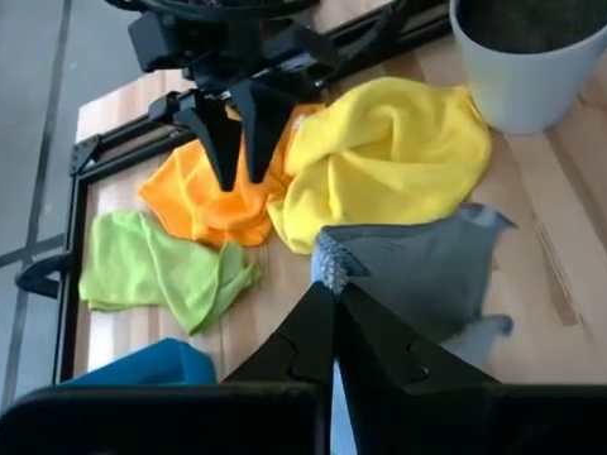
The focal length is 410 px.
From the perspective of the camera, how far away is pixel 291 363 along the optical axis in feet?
0.206

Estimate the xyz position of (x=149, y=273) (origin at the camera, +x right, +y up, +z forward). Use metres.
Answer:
(-0.199, -0.060, 0.527)

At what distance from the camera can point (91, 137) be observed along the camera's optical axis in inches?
26.37

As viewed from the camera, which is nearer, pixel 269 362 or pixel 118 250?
pixel 269 362

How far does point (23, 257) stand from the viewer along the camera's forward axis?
1.988 m

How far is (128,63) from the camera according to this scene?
223.1 cm

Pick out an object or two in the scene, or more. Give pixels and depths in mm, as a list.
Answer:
- orange towel (199, 201): 529 mm
- grey towel (414, 273): 127 mm

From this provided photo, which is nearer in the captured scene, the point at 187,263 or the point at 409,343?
the point at 409,343

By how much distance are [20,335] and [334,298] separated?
2.186 metres

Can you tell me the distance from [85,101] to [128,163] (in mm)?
1968

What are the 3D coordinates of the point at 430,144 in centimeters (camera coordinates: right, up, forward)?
(14.0, 9.1, 45.3)

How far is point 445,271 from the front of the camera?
0.131 m

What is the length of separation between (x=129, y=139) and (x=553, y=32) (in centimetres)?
57.9

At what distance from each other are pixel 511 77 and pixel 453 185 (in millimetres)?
119

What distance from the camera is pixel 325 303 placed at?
0.291 feet

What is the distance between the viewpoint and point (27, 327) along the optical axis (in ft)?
5.940

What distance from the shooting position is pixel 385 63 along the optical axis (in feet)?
1.746

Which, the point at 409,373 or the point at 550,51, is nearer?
the point at 409,373
